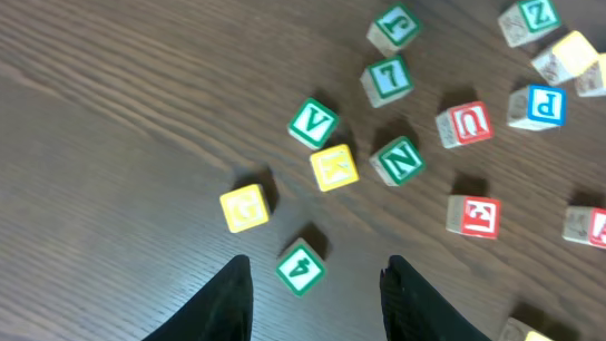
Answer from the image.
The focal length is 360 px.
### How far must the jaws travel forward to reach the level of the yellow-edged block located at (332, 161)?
17.9 cm

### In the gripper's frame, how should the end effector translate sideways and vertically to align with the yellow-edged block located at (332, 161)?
1.4 cm right, 6.1 cm down

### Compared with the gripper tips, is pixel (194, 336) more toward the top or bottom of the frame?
bottom

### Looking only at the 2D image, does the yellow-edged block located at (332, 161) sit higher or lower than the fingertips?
higher

